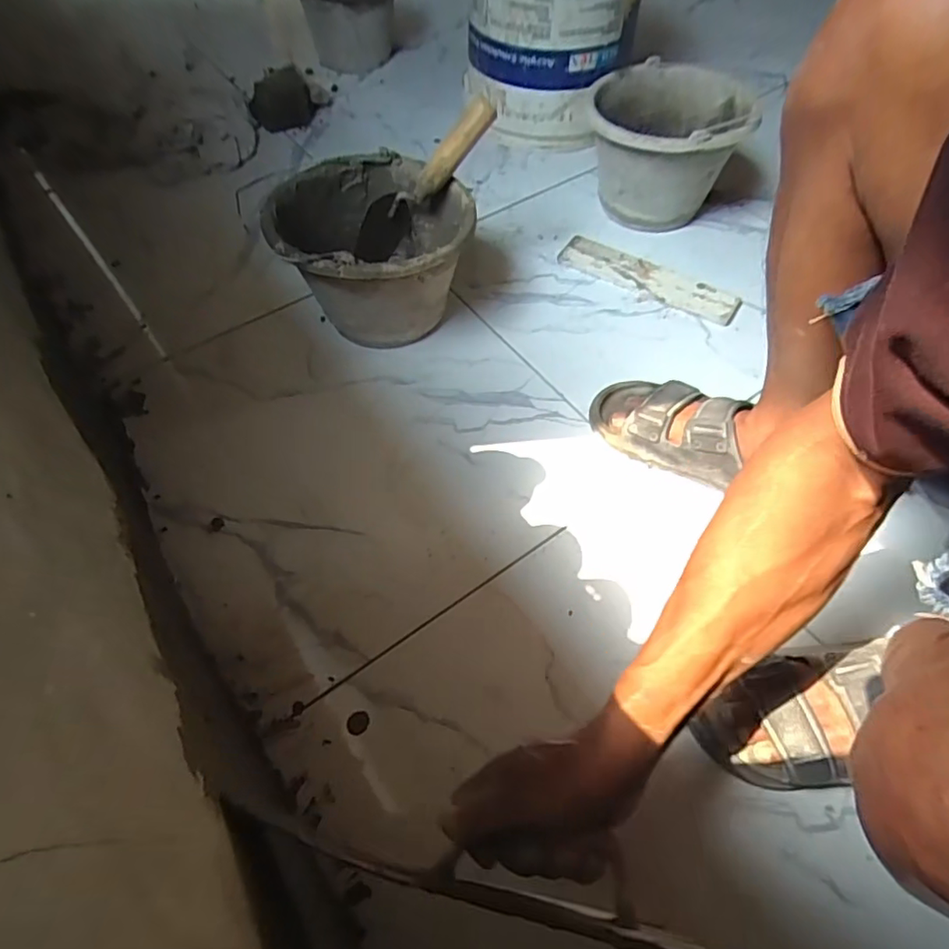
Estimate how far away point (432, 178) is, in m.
0.689
